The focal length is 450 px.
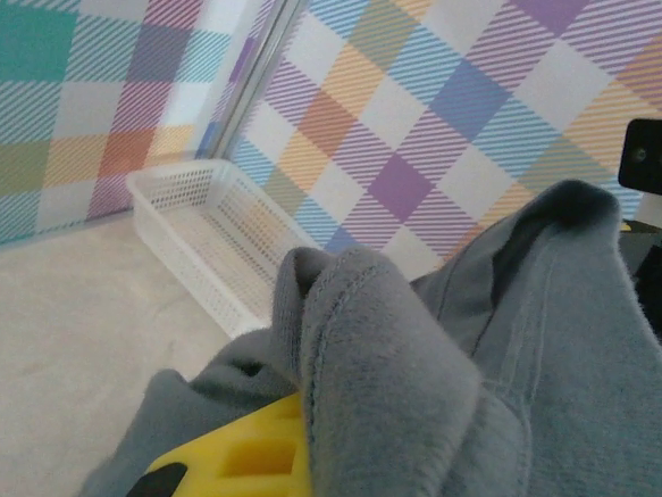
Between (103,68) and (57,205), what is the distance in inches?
9.29

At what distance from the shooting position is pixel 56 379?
1.772 ft

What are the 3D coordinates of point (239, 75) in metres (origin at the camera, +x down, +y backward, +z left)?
(-0.309, -0.793, 0.165)

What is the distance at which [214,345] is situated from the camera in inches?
27.41

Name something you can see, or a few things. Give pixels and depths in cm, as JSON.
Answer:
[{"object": "white box", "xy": [227, 238], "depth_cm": 88.1}, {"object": "white basket", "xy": [182, 170], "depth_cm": 79.7}]

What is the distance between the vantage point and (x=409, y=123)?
712 mm

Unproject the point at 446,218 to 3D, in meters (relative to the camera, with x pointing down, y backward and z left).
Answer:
(-0.048, -0.729, -0.189)

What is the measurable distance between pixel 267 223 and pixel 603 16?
623 millimetres

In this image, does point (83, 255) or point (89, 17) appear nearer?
point (89, 17)

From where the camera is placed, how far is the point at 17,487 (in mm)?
451

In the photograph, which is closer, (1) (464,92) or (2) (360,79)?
(1) (464,92)

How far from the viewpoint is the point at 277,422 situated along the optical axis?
0.075 m

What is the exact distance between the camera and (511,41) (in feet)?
1.992

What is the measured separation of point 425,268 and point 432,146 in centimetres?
20.8

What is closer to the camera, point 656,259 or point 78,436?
point 656,259

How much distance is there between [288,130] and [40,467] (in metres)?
0.620

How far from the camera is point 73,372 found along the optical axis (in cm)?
55.6

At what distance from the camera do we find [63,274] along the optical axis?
0.642 m
